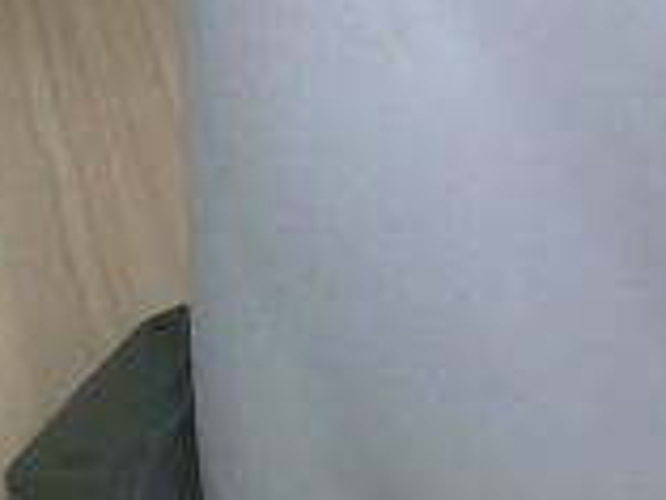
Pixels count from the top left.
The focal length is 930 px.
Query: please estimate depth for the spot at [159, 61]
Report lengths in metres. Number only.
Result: 0.208
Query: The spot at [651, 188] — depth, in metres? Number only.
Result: 0.054
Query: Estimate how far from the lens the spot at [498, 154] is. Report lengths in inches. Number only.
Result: 2.1
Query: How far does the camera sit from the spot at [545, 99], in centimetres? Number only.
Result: 5.4
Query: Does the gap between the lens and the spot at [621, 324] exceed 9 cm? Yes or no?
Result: No
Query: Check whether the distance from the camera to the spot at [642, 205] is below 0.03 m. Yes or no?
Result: No
